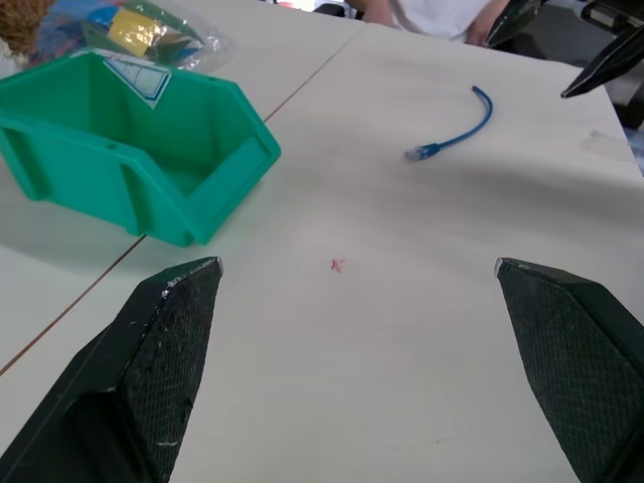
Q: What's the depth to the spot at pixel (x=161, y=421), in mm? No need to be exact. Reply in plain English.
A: The camera is 66 mm from the spot at pixel (x=161, y=421).
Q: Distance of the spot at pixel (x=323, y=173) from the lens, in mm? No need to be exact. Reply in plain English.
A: It's 352 mm away.
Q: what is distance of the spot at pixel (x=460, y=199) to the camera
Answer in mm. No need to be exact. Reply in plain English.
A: About 345 mm from the camera.
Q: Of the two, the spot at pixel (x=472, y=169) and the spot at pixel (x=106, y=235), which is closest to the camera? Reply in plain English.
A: The spot at pixel (x=106, y=235), I think.
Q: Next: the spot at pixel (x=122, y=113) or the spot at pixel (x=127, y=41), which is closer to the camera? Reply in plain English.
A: Going with the spot at pixel (x=122, y=113).
